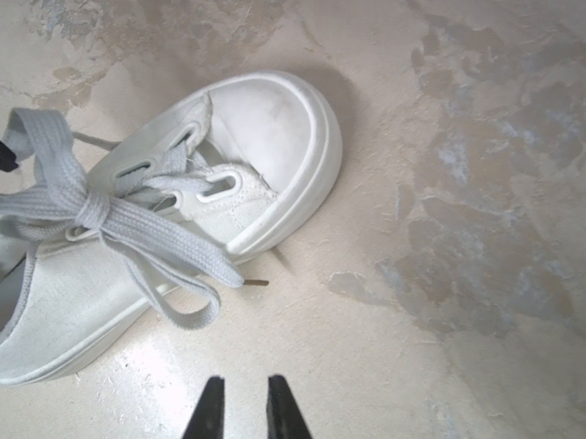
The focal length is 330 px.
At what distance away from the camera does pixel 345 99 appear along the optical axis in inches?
8.44

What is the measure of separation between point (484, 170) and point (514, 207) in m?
0.02

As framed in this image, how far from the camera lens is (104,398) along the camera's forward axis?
0.20 m

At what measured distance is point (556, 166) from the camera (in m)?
0.20

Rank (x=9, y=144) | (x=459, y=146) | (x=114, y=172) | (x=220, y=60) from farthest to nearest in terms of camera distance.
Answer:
(x=220, y=60)
(x=459, y=146)
(x=114, y=172)
(x=9, y=144)

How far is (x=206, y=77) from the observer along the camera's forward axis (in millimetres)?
228

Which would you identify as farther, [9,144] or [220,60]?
[220,60]

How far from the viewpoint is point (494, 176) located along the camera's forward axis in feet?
0.65

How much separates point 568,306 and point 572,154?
74mm

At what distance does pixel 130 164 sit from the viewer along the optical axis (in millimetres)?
162

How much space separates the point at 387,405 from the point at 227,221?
12.5 cm

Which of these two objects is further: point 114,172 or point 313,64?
point 313,64

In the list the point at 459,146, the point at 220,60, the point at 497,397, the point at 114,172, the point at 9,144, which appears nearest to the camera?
the point at 9,144

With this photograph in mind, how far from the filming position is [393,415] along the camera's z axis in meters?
0.18

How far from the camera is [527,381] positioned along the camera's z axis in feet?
0.60

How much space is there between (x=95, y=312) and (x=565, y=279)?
235 millimetres

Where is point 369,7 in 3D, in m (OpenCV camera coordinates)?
(0.048, -0.130, 0.222)

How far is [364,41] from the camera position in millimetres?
219

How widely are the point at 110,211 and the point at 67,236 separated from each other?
0.03 m

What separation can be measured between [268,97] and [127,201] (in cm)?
8.3

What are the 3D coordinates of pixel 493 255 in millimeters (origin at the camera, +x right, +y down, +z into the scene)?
(104, 18, 192)

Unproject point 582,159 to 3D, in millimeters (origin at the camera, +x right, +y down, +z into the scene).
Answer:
(148, -30, 195)

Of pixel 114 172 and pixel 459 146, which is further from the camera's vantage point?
pixel 459 146
